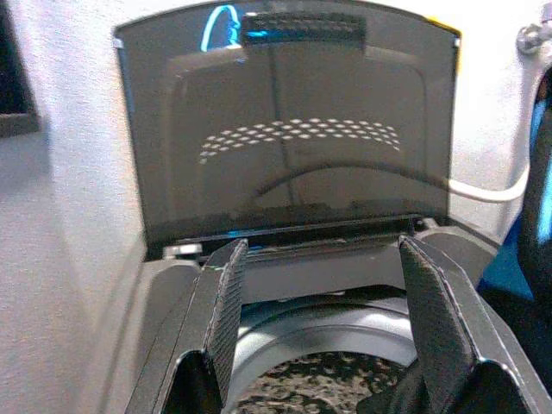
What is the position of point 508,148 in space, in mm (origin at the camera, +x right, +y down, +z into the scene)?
(494, -121, 745)

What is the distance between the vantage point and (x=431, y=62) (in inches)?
17.71

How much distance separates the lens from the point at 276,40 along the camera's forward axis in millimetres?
405

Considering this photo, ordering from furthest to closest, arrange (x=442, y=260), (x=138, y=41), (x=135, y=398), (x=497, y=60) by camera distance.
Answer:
1. (x=497, y=60)
2. (x=138, y=41)
3. (x=442, y=260)
4. (x=135, y=398)

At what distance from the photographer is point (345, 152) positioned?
1.514 ft

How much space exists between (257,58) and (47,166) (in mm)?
363

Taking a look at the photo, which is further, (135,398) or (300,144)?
(300,144)

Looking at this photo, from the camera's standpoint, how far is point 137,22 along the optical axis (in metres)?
0.384

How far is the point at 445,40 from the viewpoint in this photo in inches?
17.57

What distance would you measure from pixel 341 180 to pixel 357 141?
56 millimetres

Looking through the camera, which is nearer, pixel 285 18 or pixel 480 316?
pixel 480 316

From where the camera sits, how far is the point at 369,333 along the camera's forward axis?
54.1 centimetres

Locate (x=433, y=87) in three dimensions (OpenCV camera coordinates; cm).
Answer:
(20.5, -15.5, 45.9)

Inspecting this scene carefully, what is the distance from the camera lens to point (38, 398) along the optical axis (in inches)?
18.01

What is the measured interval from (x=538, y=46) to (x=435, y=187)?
1.441ft

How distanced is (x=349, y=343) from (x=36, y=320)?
453 mm

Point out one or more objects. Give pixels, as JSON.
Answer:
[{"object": "drum", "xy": [328, 379]}]

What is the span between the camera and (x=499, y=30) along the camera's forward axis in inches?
26.64
